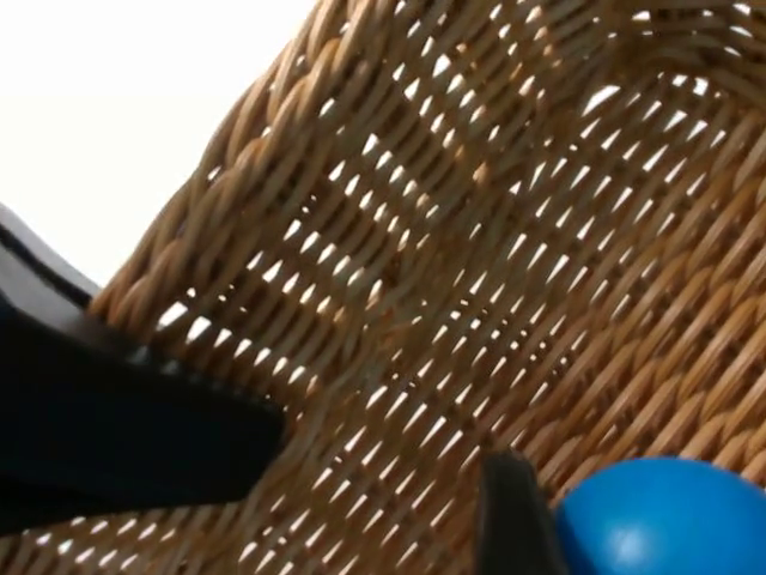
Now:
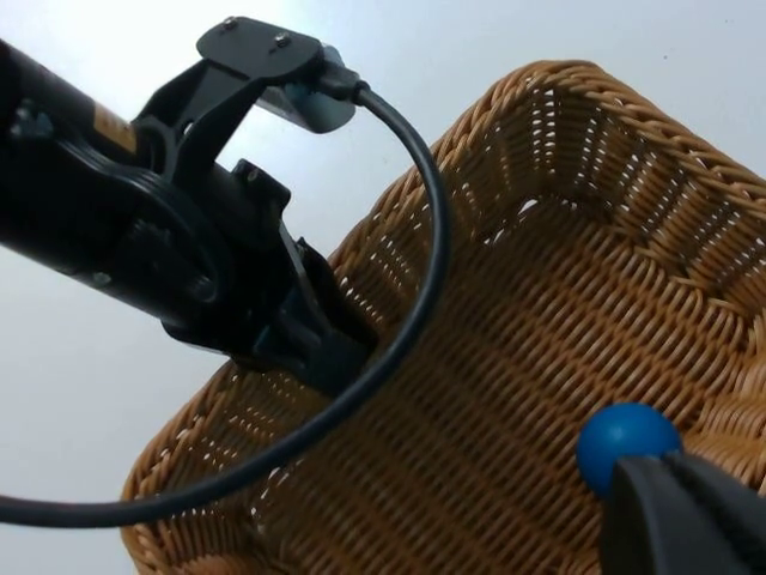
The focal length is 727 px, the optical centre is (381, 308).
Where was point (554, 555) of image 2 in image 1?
out of view
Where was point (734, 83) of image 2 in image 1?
out of view
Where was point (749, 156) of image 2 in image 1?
out of view
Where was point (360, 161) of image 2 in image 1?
hidden
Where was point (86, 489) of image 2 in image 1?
out of view
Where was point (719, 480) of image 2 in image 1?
on the gripper
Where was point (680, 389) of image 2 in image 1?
out of view
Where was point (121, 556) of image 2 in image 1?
out of view
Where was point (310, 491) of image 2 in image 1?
out of view
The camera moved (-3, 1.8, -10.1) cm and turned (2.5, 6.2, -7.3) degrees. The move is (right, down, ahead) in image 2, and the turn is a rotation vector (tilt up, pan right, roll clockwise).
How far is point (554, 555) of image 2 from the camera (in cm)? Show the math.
Match in image 1: out of view, so can't triangulate
Depth by eye: about 32.9 cm
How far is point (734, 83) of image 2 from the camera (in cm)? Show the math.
Match in image 1: out of view, so can't triangulate
Depth by eye: about 39.4 cm
